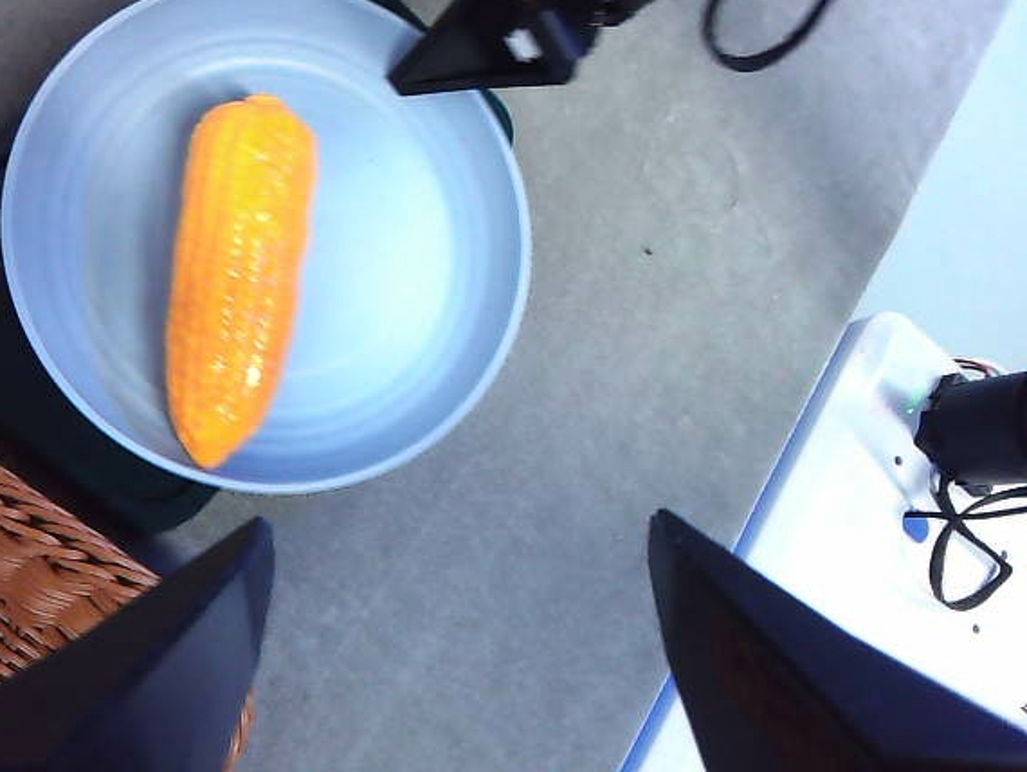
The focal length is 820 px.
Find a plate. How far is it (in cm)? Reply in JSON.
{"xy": [417, 271], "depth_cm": 37.3}
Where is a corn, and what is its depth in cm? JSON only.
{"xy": [244, 222], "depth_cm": 30.3}
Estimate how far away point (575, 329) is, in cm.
42.3
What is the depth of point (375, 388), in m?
0.36
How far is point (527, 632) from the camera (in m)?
0.38
